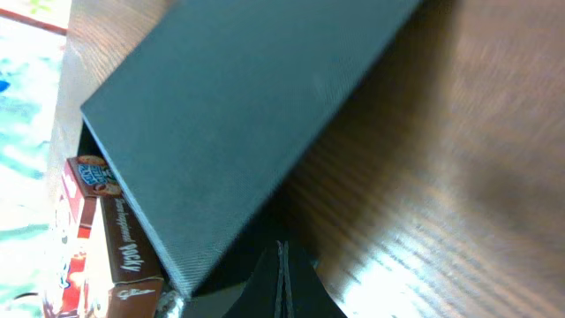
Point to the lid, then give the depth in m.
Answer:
(239, 116), 0.125 m

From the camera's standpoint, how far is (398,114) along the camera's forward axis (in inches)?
5.20

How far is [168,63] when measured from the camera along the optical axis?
182 millimetres

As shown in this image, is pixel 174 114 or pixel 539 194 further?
pixel 174 114

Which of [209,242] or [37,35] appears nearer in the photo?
[209,242]

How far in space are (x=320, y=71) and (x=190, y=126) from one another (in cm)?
6.8

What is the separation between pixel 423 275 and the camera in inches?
4.77

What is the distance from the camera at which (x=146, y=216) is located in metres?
0.13

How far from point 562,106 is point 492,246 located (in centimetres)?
5.3

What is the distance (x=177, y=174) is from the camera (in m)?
0.13

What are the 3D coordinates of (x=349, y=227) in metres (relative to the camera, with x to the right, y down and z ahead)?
(0.036, 0.036, 0.147)

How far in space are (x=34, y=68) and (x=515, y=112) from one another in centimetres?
119.9

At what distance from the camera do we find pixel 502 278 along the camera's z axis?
0.338 feet

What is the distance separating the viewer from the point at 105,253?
0.14 m

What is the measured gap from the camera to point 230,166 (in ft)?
0.38

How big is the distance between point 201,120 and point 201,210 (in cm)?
4.7

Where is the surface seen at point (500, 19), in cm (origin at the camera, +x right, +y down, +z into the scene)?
(8.4, -5.2, 10.7)

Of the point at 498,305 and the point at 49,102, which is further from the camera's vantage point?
the point at 49,102
